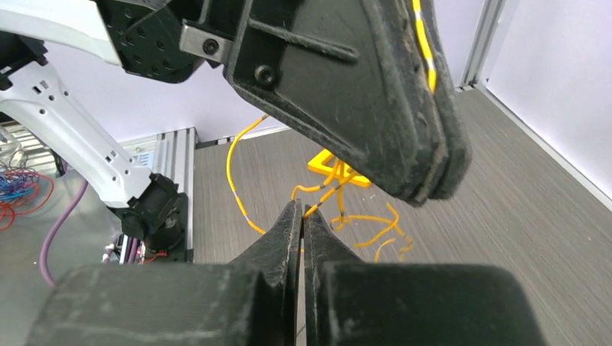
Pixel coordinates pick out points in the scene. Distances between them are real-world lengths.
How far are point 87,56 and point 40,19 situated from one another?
0.440 metres

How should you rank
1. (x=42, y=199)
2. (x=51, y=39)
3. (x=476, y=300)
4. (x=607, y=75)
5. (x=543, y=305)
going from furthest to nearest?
(x=42, y=199) > (x=607, y=75) > (x=543, y=305) > (x=51, y=39) > (x=476, y=300)

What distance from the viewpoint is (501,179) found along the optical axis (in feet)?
1.975

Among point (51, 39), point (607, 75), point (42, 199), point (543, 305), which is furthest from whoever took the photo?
point (42, 199)

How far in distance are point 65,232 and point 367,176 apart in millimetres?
721

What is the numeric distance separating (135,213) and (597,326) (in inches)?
25.43

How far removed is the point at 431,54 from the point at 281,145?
652mm

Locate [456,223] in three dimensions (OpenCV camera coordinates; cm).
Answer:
(25.7, 8.6, 54.9)

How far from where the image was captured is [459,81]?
86.1 centimetres

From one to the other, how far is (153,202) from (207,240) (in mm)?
136

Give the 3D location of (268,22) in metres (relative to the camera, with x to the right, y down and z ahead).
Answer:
(-0.012, -0.051, 0.109)

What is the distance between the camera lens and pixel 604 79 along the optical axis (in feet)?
1.749

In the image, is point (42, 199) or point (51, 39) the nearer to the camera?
point (51, 39)

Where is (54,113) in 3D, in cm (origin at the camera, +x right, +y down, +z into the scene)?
(-28.5, -6.8, 36.6)

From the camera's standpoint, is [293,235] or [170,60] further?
[170,60]

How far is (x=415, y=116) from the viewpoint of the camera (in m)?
0.068

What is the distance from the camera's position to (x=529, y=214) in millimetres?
546

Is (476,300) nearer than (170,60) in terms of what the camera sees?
Yes

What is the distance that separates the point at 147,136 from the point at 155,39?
2.110 ft

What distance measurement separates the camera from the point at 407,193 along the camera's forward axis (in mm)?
70

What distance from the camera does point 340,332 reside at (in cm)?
3.1

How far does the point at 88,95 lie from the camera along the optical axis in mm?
676

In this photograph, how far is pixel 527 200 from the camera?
565mm
